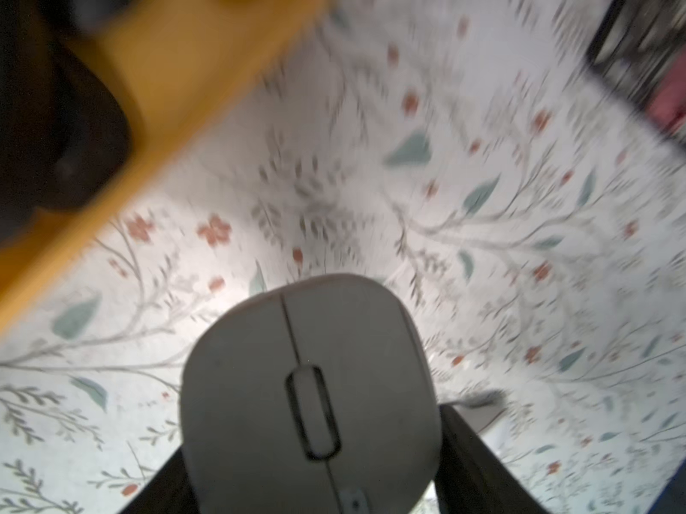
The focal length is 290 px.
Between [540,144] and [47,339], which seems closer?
[47,339]

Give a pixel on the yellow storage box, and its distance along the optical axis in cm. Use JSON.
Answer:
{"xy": [185, 80], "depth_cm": 13.2}

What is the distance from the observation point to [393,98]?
16.5cm

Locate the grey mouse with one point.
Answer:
(308, 355)

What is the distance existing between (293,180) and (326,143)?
27 mm

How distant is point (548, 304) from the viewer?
251 millimetres

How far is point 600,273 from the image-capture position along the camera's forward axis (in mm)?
259

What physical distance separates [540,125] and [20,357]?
1.095 ft

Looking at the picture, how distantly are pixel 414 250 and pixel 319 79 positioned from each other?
0.371ft

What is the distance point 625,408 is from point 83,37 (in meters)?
0.54

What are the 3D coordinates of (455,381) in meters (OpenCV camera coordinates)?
(0.093, 0.097, 0.245)

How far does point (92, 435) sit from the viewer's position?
0.17 m

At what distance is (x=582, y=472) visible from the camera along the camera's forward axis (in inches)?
13.78

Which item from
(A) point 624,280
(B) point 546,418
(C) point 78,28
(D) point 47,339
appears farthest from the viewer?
(B) point 546,418

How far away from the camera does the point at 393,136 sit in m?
0.17

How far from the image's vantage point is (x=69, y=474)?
169mm

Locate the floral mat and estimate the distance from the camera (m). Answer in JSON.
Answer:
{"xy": [496, 222], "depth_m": 0.211}

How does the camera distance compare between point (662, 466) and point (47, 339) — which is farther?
point (662, 466)

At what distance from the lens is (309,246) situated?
0.572 ft

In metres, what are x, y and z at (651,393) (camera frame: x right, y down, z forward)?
(0.346, 0.144, 0.342)
